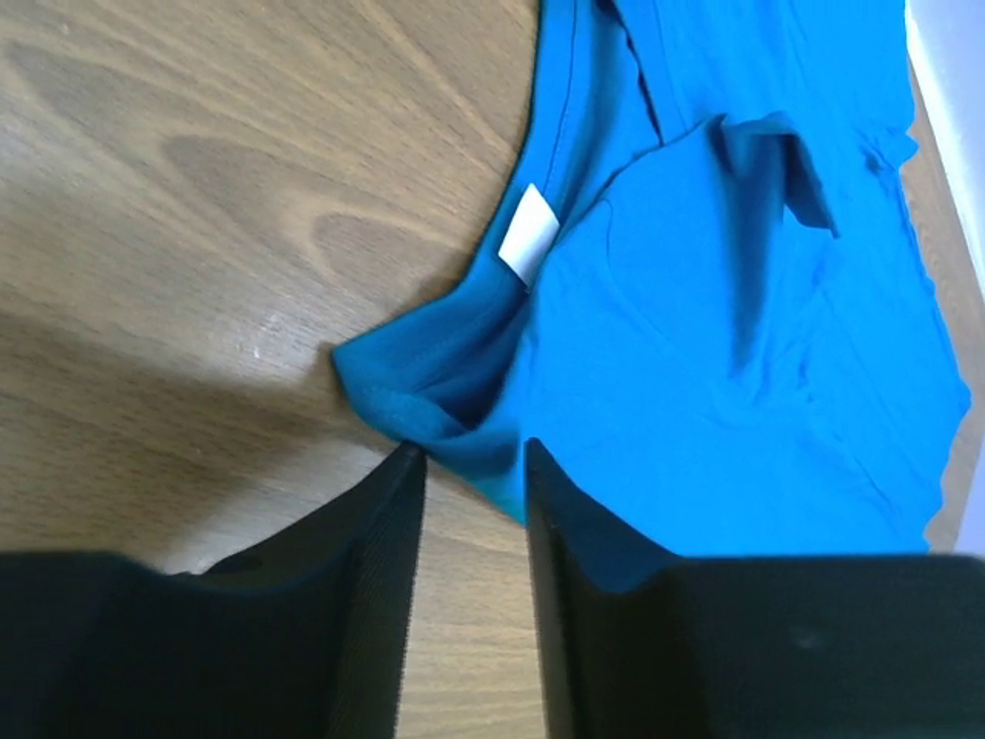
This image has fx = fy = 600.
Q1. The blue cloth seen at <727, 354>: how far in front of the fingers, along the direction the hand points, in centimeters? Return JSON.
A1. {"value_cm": 9.7}

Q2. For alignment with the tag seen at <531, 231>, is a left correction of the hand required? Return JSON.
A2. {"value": false}

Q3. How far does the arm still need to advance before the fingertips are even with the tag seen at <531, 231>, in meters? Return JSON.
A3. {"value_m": 0.074}

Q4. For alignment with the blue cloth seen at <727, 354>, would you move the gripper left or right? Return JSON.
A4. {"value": "right"}

